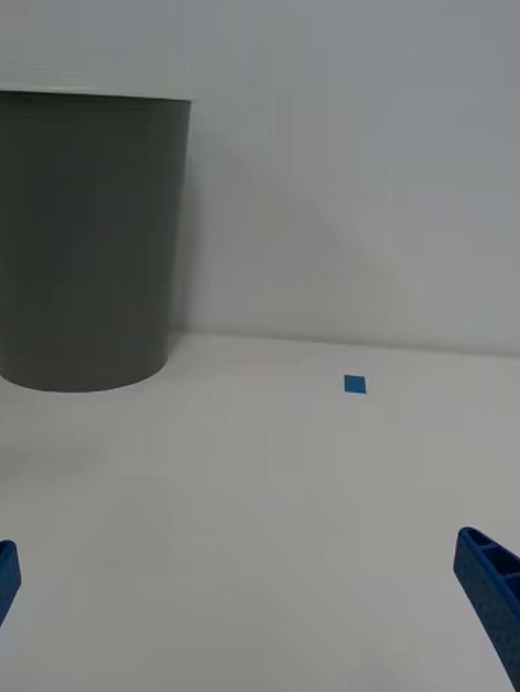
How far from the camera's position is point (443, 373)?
57.2 cm

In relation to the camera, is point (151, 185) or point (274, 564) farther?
point (151, 185)

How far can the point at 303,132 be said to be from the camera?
0.572m

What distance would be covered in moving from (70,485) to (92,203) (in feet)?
0.681

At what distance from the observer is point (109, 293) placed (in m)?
0.481

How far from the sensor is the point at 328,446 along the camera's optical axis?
0.436m

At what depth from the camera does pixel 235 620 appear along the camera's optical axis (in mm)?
278

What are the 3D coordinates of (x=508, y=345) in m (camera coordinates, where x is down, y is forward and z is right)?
(0.000, 0.615, 0.252)

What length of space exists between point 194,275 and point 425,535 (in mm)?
392

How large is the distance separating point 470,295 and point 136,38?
15.87 inches

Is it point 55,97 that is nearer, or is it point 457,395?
point 55,97

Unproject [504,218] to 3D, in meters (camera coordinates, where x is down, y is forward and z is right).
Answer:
(-0.119, 0.571, 0.228)

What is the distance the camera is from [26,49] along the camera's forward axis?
1.903ft

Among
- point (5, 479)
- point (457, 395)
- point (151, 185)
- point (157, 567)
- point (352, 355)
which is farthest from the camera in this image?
point (352, 355)

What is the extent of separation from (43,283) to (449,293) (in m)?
0.387

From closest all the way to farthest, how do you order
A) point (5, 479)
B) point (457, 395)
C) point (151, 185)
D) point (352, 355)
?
point (5, 479) < point (151, 185) < point (457, 395) < point (352, 355)

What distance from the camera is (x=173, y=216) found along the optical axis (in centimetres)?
49.4

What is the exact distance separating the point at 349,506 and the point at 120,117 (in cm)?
30.6

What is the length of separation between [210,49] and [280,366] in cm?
30.0

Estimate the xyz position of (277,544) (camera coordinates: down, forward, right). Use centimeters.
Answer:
(11.2, 33.0, 1.0)

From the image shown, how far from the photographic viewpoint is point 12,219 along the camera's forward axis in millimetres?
447

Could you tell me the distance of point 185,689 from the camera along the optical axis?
24.2 cm

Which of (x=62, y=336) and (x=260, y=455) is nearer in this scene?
(x=260, y=455)
